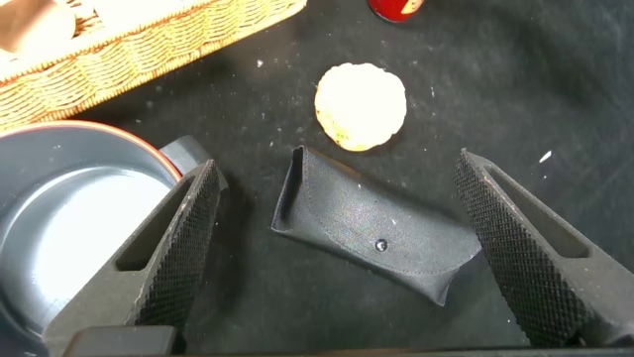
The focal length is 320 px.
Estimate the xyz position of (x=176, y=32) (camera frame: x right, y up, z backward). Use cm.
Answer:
(-10.1, 10.9, -23.9)

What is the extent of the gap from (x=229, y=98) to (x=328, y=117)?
0.289ft

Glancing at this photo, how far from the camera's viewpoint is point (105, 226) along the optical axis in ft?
0.77

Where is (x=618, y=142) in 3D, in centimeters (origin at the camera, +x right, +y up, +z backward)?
(36.5, 4.2, -37.6)

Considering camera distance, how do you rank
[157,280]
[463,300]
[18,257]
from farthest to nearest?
[463,300], [18,257], [157,280]

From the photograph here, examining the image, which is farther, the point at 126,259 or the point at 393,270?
the point at 393,270

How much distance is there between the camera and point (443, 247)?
252mm

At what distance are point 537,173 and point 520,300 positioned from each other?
0.31m

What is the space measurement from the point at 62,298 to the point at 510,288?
0.27 meters

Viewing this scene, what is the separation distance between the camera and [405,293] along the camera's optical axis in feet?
0.89

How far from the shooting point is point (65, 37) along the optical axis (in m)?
0.24

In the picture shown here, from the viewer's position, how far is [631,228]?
1.143 feet

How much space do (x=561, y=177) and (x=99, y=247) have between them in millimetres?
441

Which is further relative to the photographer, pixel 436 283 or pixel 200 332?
pixel 436 283

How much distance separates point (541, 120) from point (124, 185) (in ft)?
1.39

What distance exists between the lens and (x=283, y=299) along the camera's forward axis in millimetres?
248

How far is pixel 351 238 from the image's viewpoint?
24.3 centimetres

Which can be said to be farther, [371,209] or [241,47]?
[241,47]

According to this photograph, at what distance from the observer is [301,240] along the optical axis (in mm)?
262

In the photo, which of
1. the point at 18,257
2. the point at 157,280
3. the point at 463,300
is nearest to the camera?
the point at 157,280

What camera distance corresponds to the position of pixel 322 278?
25.9 cm

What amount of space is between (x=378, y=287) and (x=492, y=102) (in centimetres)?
23.6

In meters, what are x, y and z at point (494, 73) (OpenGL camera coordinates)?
(0.207, 0.116, -0.357)
